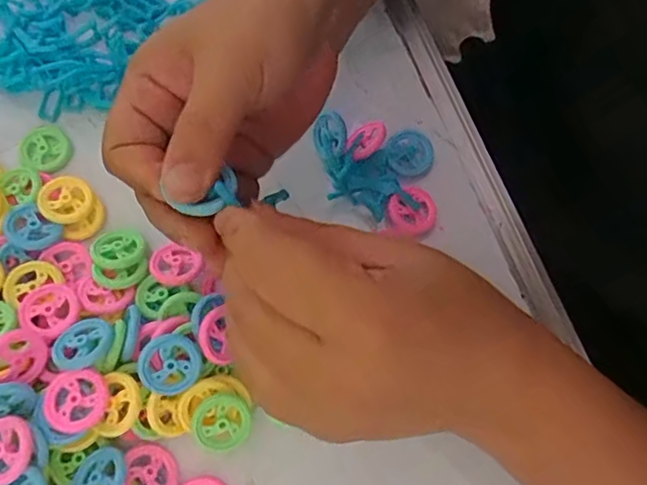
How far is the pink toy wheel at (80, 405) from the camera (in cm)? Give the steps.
Edges: (43, 401), (109, 401)
Actual size ≈ 3.1 cm
Size in the image = 109 - 43 = 66 px
Focal length ≈ 530 px
Depth = focal length · actual size / size in the image = 530 · 3.1 / 66 = 24.9 cm
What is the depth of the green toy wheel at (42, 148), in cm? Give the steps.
Edges: (18, 150), (73, 150)
Actual size ≈ 3.4 cm
Size in the image = 73 - 18 = 55 px
Depth = focal length · actual size / size in the image = 530 · 3.4 / 55 = 32.8 cm
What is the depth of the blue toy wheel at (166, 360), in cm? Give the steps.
Edges: (137, 365), (204, 365)
Actual size ≈ 3.3 cm
Size in the image = 204 - 137 = 67 px
Depth = focal length · actual size / size in the image = 530 · 3.3 / 67 = 26.1 cm
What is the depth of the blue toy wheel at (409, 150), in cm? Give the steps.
Edges: (384, 152), (434, 152)
Actual size ≈ 3.1 cm
Size in the image = 434 - 384 = 50 px
Depth = focal length · actual size / size in the image = 530 · 3.1 / 50 = 32.9 cm
